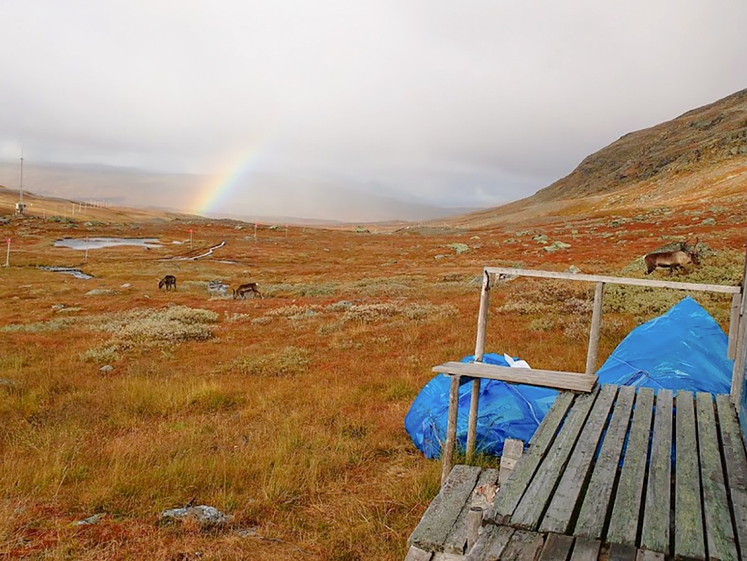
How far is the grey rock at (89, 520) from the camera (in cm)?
454.7
